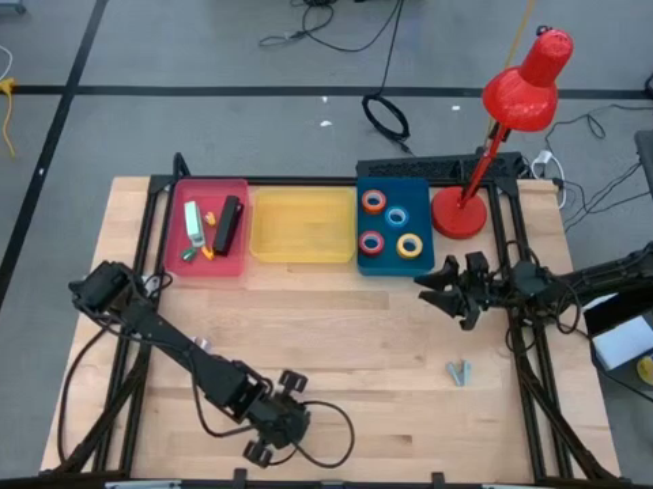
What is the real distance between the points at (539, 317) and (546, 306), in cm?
6.7
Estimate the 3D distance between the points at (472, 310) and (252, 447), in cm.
47.7
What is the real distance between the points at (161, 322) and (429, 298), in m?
0.493
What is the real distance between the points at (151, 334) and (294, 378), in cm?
31.0
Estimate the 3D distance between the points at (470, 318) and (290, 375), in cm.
36.1
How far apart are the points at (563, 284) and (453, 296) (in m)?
0.219
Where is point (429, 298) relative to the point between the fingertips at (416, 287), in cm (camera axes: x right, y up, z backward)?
1.9, -1.9, 2.3
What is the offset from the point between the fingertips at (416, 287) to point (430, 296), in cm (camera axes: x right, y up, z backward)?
2.1, -1.6, 2.6
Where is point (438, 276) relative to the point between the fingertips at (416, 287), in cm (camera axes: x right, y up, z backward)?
4.8, 2.1, -1.6
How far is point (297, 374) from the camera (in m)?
0.851
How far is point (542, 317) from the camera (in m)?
0.901
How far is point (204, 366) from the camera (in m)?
0.684
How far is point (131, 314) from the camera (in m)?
0.637
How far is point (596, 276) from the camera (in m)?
0.804
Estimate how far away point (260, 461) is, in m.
0.781
